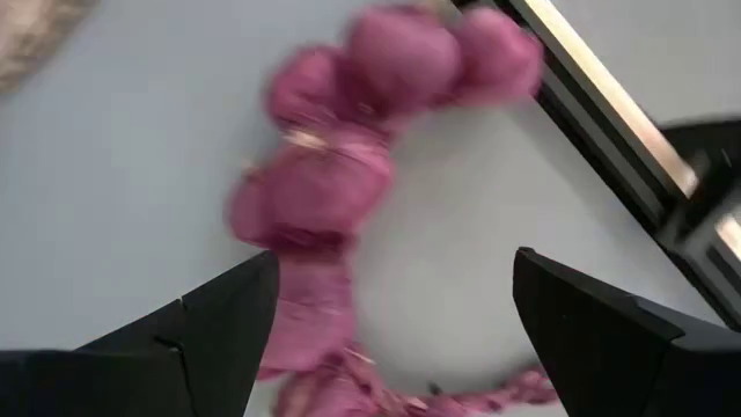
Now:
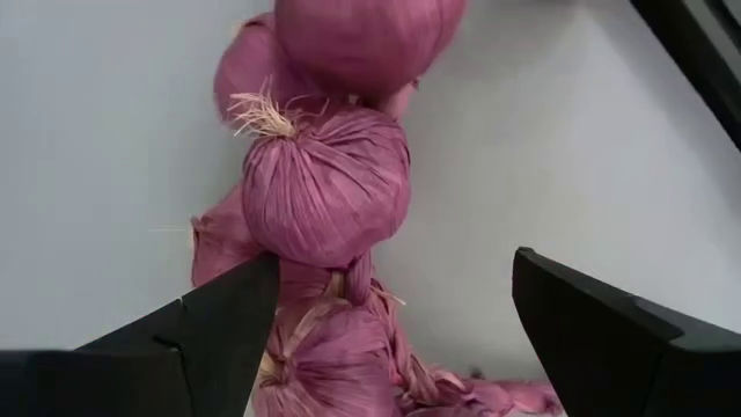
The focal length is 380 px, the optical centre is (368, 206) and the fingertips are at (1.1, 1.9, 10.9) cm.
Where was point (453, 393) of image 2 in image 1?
[419, 413]
